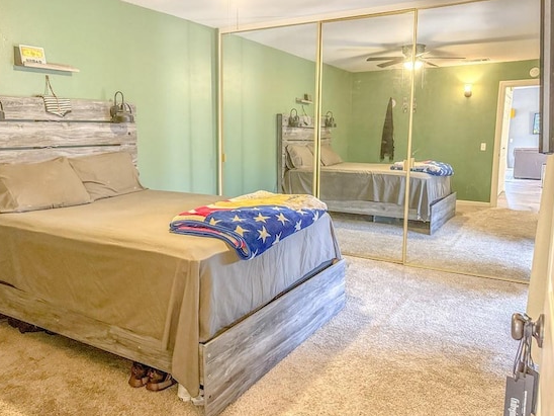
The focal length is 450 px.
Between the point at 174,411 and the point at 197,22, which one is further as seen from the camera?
the point at 197,22

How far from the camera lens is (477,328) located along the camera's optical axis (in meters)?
2.94

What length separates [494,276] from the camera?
396 cm

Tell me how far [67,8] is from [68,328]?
2.47m

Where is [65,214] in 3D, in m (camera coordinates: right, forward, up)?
(-1.30, 2.71, -0.04)

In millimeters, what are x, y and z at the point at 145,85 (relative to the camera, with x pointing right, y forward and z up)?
(-1234, 4119, 1144)

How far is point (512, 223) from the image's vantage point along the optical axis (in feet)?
15.8

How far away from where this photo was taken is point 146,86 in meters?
4.13

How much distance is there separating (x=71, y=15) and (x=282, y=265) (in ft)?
8.60

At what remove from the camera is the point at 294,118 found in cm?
494

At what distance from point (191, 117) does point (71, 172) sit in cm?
180

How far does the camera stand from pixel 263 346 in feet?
7.54

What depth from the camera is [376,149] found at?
4676 mm

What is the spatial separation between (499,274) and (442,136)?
1.43 metres

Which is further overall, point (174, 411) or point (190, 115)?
point (190, 115)

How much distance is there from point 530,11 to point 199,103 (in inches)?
126

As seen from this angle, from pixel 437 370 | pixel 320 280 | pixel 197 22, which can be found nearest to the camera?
pixel 437 370

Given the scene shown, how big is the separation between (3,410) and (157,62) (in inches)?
126

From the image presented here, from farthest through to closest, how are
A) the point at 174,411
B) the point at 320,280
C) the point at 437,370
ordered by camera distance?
the point at 320,280 > the point at 437,370 > the point at 174,411

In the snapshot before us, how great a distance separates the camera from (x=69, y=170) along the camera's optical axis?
10.4 ft

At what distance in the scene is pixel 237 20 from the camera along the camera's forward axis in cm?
461

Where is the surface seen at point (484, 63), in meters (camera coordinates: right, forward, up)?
(2.11, 4.58, 1.47)

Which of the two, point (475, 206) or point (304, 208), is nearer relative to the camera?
point (304, 208)
